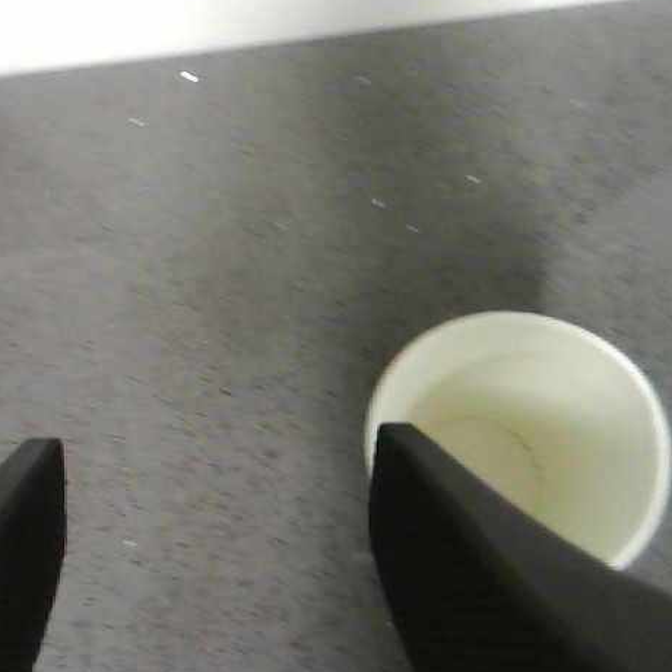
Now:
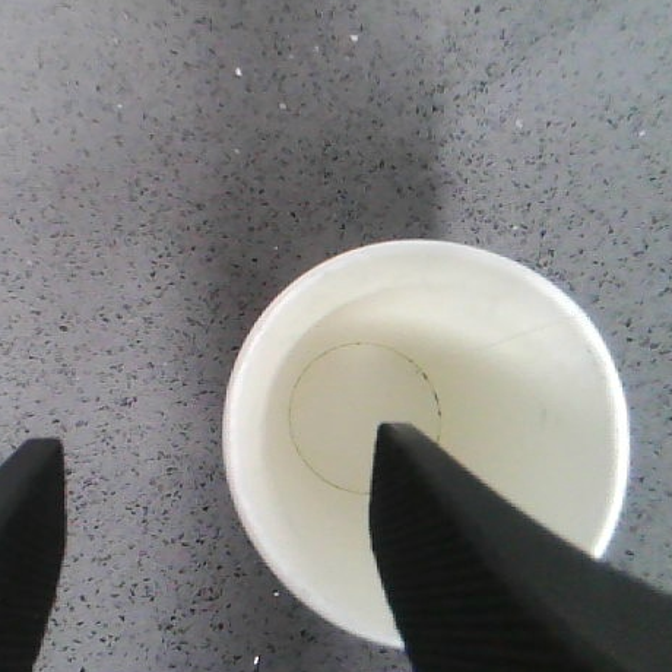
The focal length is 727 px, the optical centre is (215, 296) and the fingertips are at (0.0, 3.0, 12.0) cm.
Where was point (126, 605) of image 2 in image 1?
[263, 623]
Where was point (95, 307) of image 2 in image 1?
[252, 377]
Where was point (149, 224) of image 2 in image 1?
[299, 315]
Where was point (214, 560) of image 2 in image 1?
[339, 591]
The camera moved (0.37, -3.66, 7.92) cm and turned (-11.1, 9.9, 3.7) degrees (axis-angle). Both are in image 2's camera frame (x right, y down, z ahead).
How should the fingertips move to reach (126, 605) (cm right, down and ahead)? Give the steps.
Match in image 1: (263, 623)
Lens distortion: small
With the camera's turn undone = (263, 623) rotated by (11.1, -9.9, -3.7) degrees = (153, 466)
Shift in y = 466 - 605 = -139 px
Pixels from centre = 466 - 296 = 170 px
Depth = (focal length * move down - pixels from centre * move ahead) / shift = (727 * (-3.66) - 170 * 7.92) / (-139) = (-2660.82 - 1346.4) / (-139) = -4007.22 / (-139) = 28.8 cm
Right of the camera = (x - centre x) * depth / focal length = (126 - 215) * 28.8 / 727 = -3.5 cm
Down from the camera = (y - centre y) * depth / focal length = (605 - 296) * 28.8 / 727 = 12.2 cm
From the fingertips = (right, down, depth) - fingertips = (-3.5, 12.2, 28.8) - (0.0, 3.0, 12.0) = (-3.5, 9.2, 16.8) cm
Is that point where the fingertips would close? no
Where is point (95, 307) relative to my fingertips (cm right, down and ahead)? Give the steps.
Match in image 1: (252, 377)
Lens distortion: small
With the camera's turn undone = (252, 377) rotated by (11.1, -9.9, -3.7) degrees = (126, 237)
Shift in y = 237 - 307 = -70 px
Pixels from centre = 237 - 296 = -59 px
Depth = (focal length * move down - pixels from centre * move ahead) / shift = (727 * (-3.66) - (-59) * 7.92) / (-70) = (-2660.82 - (-467.28)) / (-70) = -2193.54 / (-70) = 31.3 cm
Right of the camera = (x - centre x) * depth / focal length = (95 - 215) * 31.3 / 727 = -5.2 cm
Down from the camera = (y - centre y) * depth / focal length = (307 - 296) * 31.3 / 727 = 0.5 cm
From the fingertips = (right, down, depth) - fingertips = (-5.2, 0.5, 31.3) - (0.0, 3.0, 12.0) = (-5.2, -2.5, 19.3) cm
Is that point where the fingertips would close? no
